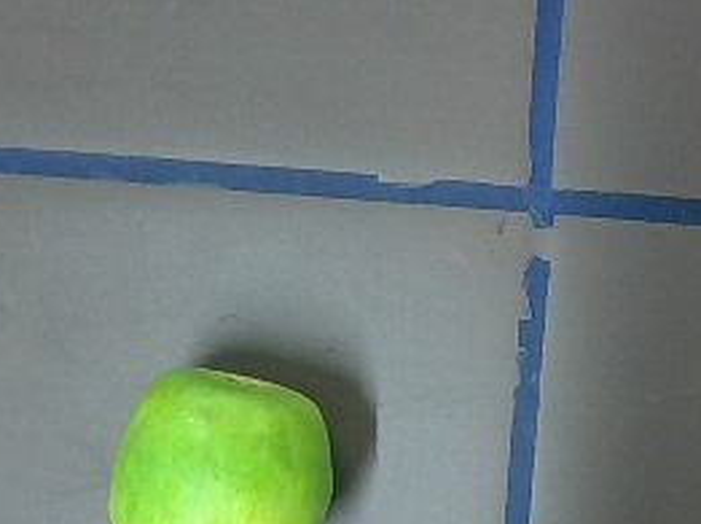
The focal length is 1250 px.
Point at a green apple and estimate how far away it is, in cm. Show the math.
Position in the image: (221, 490)
Endpoints: (118, 452), (328, 499)
Size in the image = √((328 - 118)² + (499 - 452)²) = 215 px
True size ≈ 7.6 cm
Depth = focal length × true size / size in the image = 1250 × 7.6 / 215 = 44.2 cm
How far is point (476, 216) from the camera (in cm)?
48.5
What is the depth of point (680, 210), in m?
0.482
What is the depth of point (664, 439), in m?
0.498
